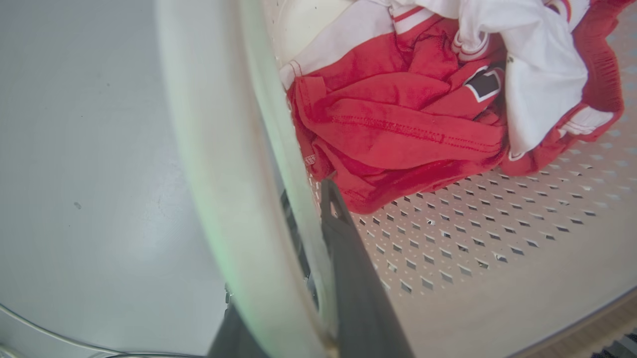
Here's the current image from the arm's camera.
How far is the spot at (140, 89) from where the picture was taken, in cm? About 37.8 cm.
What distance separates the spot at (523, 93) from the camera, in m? About 0.170 m.
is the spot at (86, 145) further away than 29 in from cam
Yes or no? No.
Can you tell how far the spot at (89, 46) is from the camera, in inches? About 13.5 in.
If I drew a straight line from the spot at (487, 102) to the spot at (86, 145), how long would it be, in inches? About 21.6 in.
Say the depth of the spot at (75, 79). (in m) About 0.352 m.
